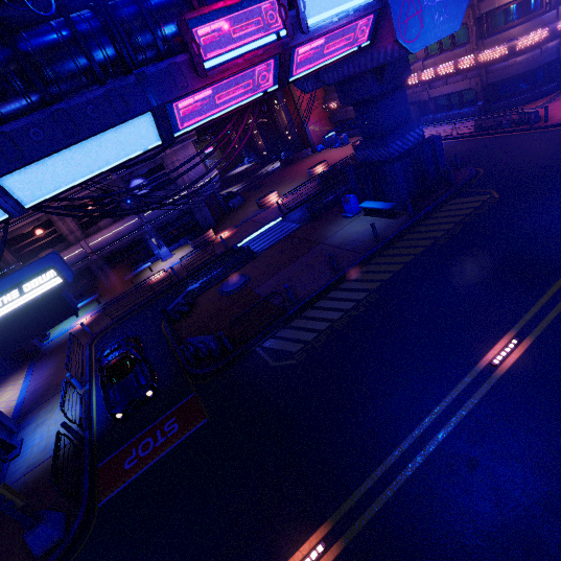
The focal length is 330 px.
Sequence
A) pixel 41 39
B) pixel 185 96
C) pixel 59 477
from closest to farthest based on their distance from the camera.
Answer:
pixel 41 39, pixel 185 96, pixel 59 477

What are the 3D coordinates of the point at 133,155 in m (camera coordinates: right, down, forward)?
(-4.83, -4.12, 11.00)

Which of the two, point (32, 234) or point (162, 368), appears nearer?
point (162, 368)

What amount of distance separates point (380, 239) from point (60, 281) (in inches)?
554

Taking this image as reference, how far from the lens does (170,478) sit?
10.7 metres

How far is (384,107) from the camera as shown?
17.6 meters

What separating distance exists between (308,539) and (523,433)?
5.52 meters

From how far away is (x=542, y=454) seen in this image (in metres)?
7.18

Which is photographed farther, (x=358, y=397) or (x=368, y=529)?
(x=358, y=397)

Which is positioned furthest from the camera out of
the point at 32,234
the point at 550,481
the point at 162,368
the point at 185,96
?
the point at 32,234

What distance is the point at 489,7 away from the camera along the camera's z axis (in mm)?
23096

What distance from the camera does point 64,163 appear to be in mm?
9735

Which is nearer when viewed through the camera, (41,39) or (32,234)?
(41,39)

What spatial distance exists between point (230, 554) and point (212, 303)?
41.2 feet

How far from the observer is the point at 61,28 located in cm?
884

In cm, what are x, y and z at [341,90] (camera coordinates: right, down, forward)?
(339, -1059, 1841)

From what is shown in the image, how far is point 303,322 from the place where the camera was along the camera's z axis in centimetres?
1457

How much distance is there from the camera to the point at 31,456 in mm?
14387

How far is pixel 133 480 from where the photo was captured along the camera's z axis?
11306 millimetres

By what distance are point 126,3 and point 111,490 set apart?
49.2 feet

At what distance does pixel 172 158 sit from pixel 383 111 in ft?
62.7

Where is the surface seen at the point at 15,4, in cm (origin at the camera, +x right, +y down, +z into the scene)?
(-634, -660, 800)

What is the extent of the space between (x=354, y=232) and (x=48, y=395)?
19.0 meters
